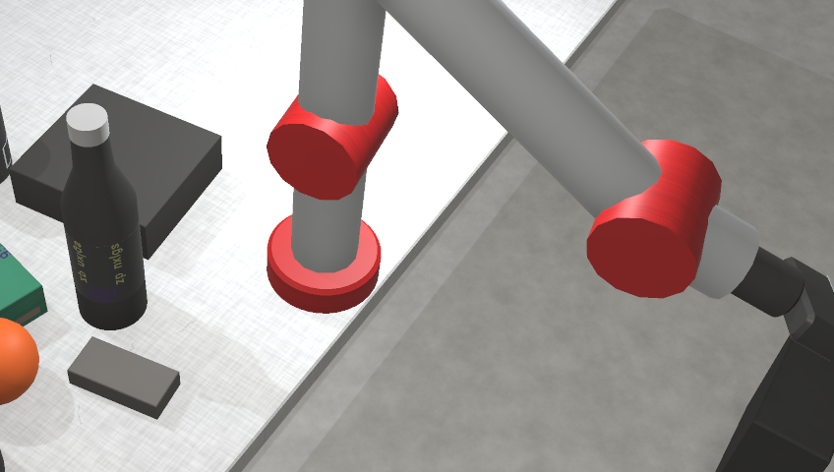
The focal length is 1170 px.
nearer item, the block at pixel (124, 378) vs the point at (606, 324) - the block at pixel (124, 378)
depth order the box at pixel (143, 153) vs the bottle at pixel (101, 226) - farther - the box
point-to-point distance the box at pixel (143, 153)–the bottle at pixel (101, 226) - 19.4 centimetres
distance between the point at (91, 298) and the block at pixel (124, 378) - 7.6 centimetres
shallower of the point at (91, 298) and the point at (698, 300) - the point at (91, 298)
depth of the point at (10, 331) - 94.6 centimetres
the point at (181, 131) vs the point at (357, 347) nearer - the point at (181, 131)
spatial distance the point at (181, 131) to the point at (698, 300) - 146.4 centimetres
